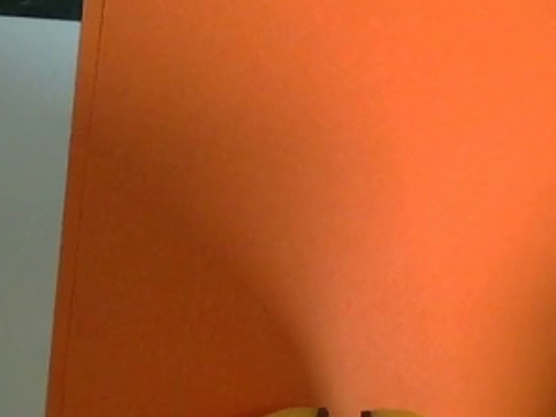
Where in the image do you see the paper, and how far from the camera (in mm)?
[357, 92], 93 mm

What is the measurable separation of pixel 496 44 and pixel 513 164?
0.067ft

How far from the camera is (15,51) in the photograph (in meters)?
0.07

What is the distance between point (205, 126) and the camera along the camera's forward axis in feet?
0.26

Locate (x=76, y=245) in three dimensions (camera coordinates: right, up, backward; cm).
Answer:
(-1.9, -0.3, -7.4)

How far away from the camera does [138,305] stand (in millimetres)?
78

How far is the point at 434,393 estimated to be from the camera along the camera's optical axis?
113mm

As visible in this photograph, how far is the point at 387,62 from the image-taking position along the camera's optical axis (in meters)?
0.10

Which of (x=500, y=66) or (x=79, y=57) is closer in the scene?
(x=79, y=57)

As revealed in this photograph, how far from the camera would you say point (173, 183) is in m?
0.08

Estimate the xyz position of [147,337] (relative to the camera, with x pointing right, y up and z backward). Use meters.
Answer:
(-0.013, -0.013, -0.079)

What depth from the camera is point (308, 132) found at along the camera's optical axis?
89mm

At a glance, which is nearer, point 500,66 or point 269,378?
point 269,378

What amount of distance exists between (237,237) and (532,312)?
0.07 metres

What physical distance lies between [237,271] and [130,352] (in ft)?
0.05

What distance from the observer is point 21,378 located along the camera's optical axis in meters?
0.07

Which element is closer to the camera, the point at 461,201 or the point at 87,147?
the point at 87,147

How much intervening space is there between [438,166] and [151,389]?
0.05 m
